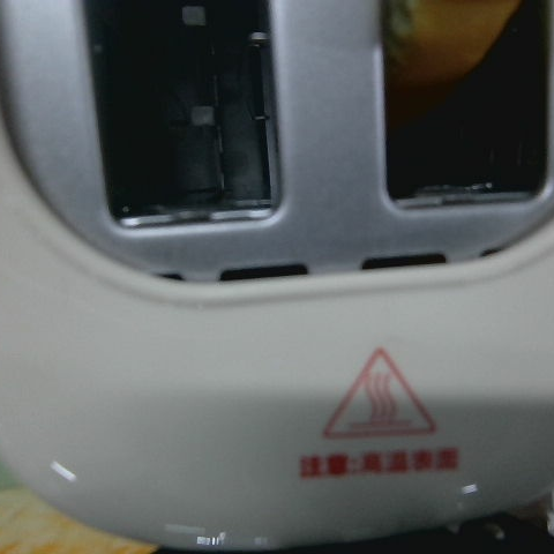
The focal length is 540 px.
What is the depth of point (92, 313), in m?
0.078
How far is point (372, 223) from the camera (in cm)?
8.2
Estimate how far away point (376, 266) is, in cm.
8.3
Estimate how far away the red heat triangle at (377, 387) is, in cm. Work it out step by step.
True span ≈ 1.4 cm
Opposite edges: (375, 351), (380, 436)
Span in pixels = √((380 − 375)² + (436 − 351)²) = 85 px
Depth = focal length × true span / span in pixels = 540 × 1.4 / 85 = 8.9 cm
